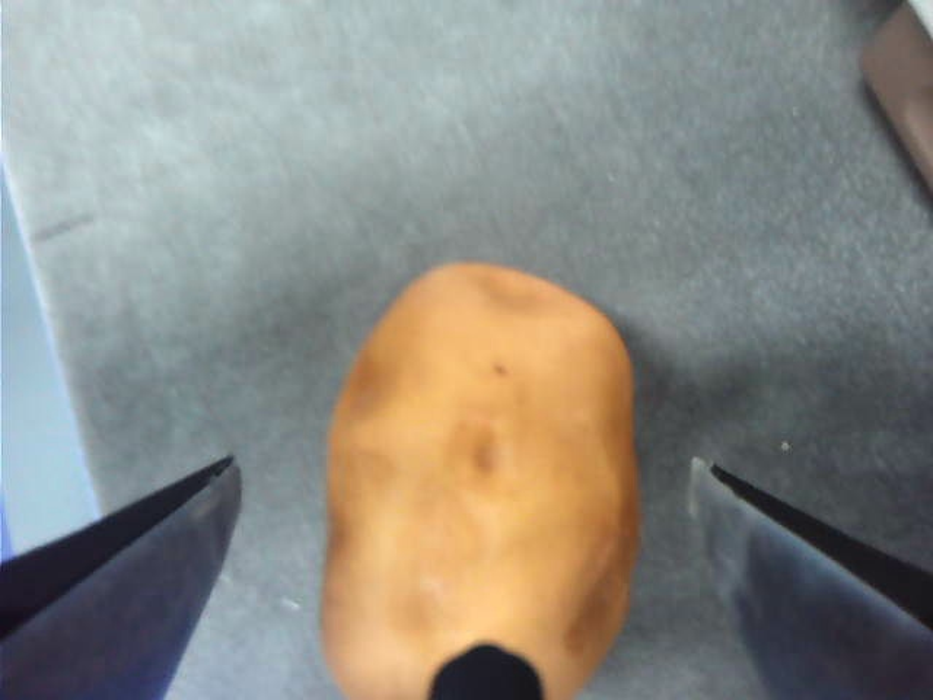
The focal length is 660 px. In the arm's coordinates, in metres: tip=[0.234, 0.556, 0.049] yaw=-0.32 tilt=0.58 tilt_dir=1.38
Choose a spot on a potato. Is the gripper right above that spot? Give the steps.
Potato: pixel (484, 481)
Spot straight below the gripper: (478, 474)
Offset right in the image ≈ 0.003 m
Offset up in the image ≈ -0.001 m
Image right, in the arm's axes = (cos(yaw), sin(yaw)) = (cos(-0.32), sin(-0.32)) = (0.949, -0.315)
Image up, in the arm's axes = (-sin(yaw), cos(yaw)) = (0.315, 0.949)
Move = offset right × image right + offset up × image up = 0.003 × (0.949, -0.315) + (-0.001) × (0.315, 0.949) = (0.003, -0.002) m
Goal = tip + move = (0.234, 0.556) + (0.003, -0.002) = (0.237, 0.554) m
Distance to move = √(0.003² + (-0.002)²) = 0.004 m
Lined up (within 0.02 m)? 0.004 < 0.02, so yes
